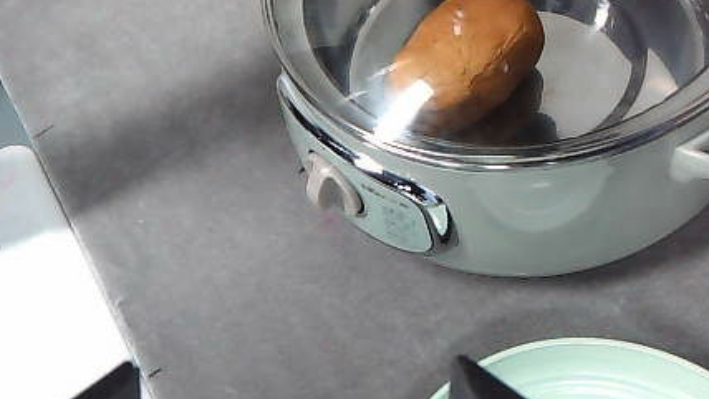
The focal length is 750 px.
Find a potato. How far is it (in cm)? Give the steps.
Location: (474, 45)
Endpoints: (424, 100), (524, 0)
Apparent size = sqrt((524 - 424)^2 + (100 - 0)^2) = 141 px
Actual size ≈ 7.3 cm
Depth = focal length * actual size / apparent size = 750 * 7.3 / 141 = 38.8 cm
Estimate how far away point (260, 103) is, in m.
0.527
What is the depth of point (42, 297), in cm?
50.2
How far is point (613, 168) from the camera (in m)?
0.305
